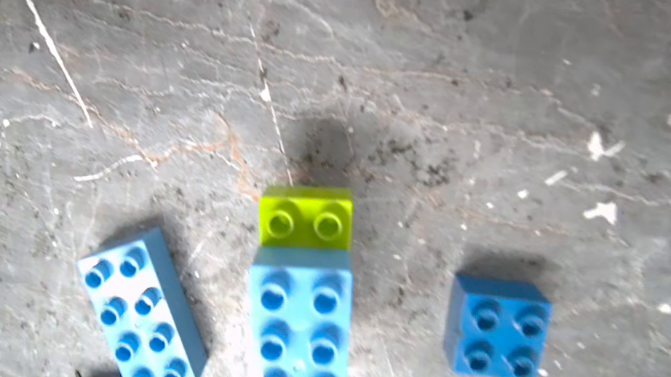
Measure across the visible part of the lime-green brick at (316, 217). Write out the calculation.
True span ≈ 3.1 cm
Edge pixels: (259, 216), (352, 219)
Span in pixels = √((352 − 259)² + (219 − 216)²) = 93 px
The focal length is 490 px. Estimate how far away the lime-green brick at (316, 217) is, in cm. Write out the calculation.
Depth = focal length × true span ÷ span in pixels = 490 × 3.1 ÷ 93 = 16.3 cm
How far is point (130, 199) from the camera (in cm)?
21.4
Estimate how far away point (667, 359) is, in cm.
20.1
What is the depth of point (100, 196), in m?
0.215
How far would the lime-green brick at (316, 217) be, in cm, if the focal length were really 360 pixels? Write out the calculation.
Depth = focal length × true span ÷ span in pixels = 360 × 3.1 ÷ 93 = 12.0 cm
